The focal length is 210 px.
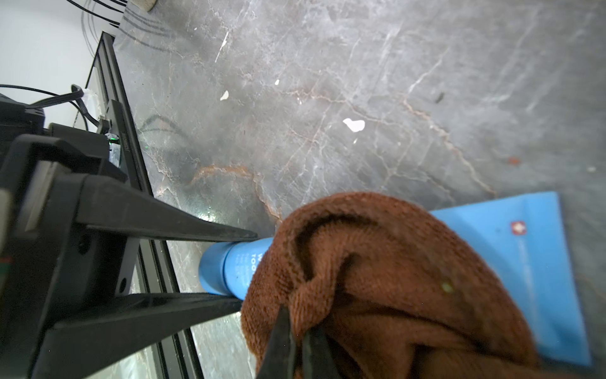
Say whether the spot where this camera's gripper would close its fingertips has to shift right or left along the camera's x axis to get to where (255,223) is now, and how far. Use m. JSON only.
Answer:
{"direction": "left", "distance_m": 0.029}

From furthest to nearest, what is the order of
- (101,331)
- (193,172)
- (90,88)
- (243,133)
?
(90,88) → (193,172) → (243,133) → (101,331)

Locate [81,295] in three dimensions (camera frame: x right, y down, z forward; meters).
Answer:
(-0.093, 0.043, 0.090)

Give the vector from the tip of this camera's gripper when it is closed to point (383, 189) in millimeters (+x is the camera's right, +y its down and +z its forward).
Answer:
(39, -50, 2)

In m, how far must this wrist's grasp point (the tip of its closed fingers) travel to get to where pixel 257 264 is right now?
0.027

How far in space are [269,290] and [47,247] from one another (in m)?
0.083

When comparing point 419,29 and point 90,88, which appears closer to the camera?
point 419,29

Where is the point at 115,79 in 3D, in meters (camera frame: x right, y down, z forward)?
(-0.300, -0.168, 0.348)

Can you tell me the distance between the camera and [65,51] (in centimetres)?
41.5

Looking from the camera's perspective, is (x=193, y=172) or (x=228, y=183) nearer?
(x=228, y=183)

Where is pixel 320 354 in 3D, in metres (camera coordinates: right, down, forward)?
(0.007, 0.047, 0.064)

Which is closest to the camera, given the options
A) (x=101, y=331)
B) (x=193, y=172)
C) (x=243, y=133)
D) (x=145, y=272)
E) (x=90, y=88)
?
(x=101, y=331)

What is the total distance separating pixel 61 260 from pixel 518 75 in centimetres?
17.8

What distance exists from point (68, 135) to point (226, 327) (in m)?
0.280

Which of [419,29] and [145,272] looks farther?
[145,272]

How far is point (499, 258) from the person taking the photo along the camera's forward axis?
0.210 feet

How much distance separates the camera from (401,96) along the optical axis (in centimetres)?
9.7

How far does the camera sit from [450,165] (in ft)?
0.275

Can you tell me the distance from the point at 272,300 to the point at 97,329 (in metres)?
0.066

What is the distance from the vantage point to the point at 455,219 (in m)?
0.071

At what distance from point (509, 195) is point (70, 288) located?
0.551 feet

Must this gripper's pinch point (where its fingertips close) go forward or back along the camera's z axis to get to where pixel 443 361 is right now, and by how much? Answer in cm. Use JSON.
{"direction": "back", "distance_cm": 3.3}

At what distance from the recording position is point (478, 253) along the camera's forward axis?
0.216 feet

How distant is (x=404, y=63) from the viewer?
9.7 centimetres

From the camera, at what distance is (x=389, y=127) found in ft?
0.322

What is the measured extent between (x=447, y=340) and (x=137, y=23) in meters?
0.477

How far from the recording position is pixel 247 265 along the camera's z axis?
10.3 cm
